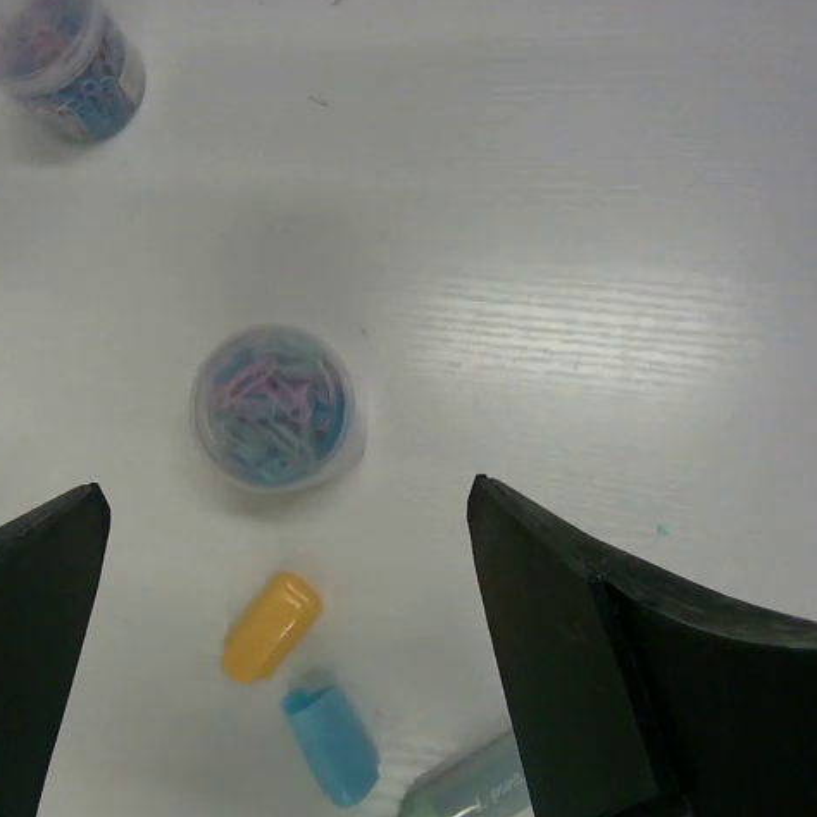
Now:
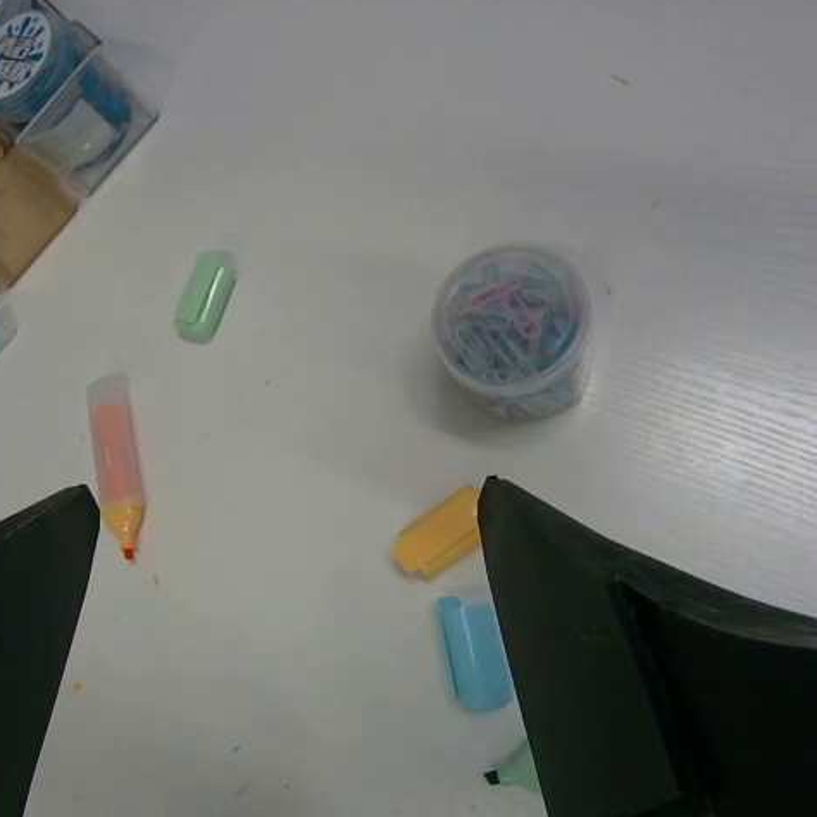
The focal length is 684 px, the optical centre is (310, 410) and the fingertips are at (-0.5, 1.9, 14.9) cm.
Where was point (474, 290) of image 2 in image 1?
[230, 379]
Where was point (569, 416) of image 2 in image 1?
[358, 470]
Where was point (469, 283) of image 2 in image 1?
[223, 371]
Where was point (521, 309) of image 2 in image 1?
[283, 391]
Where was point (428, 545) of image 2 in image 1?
[257, 647]
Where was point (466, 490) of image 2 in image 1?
[281, 579]
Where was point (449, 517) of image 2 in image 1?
[270, 614]
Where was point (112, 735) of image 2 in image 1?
out of view
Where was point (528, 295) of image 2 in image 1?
[286, 373]
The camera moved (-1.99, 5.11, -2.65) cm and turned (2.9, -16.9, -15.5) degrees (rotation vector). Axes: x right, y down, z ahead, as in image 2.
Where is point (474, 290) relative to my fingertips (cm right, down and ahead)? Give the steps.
In image 1: (230, 379)
Lens distortion: small
Corrected for the turn = (230, 379) rotated by (-2.9, 16.9, 15.5) degrees = (438, 420)
Shift in y = 420 - 290 = 130 px
Pixels from centre = 420 - 410 = 10 px
Depth = (focal length * move down - pixels from centre * move ahead) / shift = (684 * 5.11 - 10 * (-2.65)) / 130 = (3495.24 - (-26.5)) / 130 = 3521.74 / 130 = 27.1 cm
Right of the camera = (x - centre x) * depth / focal length = (474 - 310) * 27.1 / 684 = 6.5 cm
Down from the camera = (y - centre y) * depth / focal length = (290 - 410) * 27.1 / 684 = -4.8 cm
Offset = (right, down, depth) - fingertips = (6.5, -4.8, 27.1) - (-0.5, 1.9, 14.9) = (7.0, -6.7, 12.2) cm
Between the fingers? no
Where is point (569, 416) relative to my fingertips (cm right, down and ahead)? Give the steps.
In image 1: (358, 470)
Lens distortion: small
Corrected for the turn = (358, 470) rotated by (-2.9, 16.9, 15.5) degrees = (545, 550)
Shift in y = 550 - 416 = 134 px
Pixels from centre = 550 - 410 = 140 px
Depth = (focal length * move down - pixels from centre * move ahead) / shift = (684 * 5.11 - 140 * (-2.65)) / 134 = (3495.24 - (-371)) / 134 = 3866.24 / 134 = 28.9 cm
Right of the camera = (x - centre x) * depth / focal length = (569 - 310) * 28.9 / 684 = 10.9 cm
Down from the camera = (y - centre y) * depth / focal length = (416 - 410) * 28.9 / 684 = 0.3 cm
Offset = (right, down, depth) - fingertips = (10.9, 0.3, 28.9) - (-0.5, 1.9, 14.9) = (11.4, -1.6, 14.0) cm
Between the fingers? no
